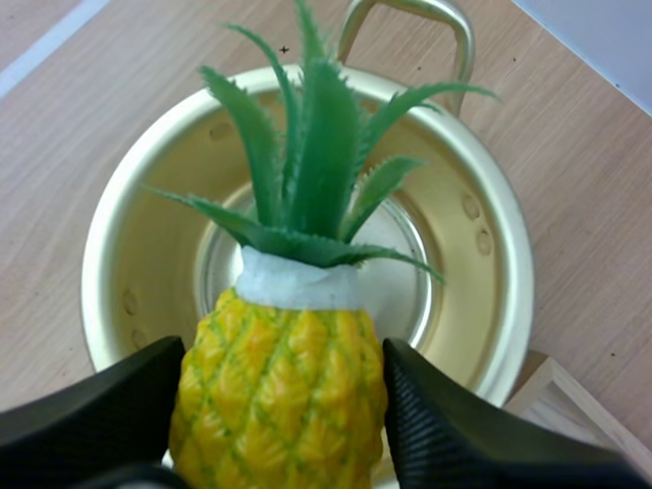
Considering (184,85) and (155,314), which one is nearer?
(155,314)

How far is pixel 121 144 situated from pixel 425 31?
0.189 meters

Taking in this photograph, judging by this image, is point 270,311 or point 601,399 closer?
point 270,311

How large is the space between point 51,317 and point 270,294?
180 mm

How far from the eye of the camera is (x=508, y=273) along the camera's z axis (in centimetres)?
14.0

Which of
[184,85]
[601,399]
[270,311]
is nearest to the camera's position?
[270,311]

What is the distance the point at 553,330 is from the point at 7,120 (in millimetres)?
329

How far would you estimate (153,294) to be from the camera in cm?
16.9

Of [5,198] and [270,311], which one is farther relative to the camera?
[5,198]

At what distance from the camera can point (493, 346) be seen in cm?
13.8

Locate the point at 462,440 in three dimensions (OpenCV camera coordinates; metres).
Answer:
(0.022, 0.032, 0.065)

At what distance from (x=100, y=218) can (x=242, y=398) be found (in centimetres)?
9.7

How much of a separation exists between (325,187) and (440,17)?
89 mm

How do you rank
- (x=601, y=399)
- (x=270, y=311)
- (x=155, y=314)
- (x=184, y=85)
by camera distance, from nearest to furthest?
1. (x=270, y=311)
2. (x=155, y=314)
3. (x=601, y=399)
4. (x=184, y=85)

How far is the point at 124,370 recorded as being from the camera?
0.092 metres

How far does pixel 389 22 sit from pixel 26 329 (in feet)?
0.881

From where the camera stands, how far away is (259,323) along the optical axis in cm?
9.4

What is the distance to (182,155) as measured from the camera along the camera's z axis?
0.519 ft

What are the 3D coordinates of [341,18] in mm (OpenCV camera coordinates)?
(8, -137, 233)

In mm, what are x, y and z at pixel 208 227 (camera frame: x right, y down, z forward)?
(-62, -11, 205)

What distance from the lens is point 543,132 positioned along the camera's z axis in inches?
8.74

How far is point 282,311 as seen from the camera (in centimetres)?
9.7

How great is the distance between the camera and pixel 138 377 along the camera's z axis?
9.2 centimetres
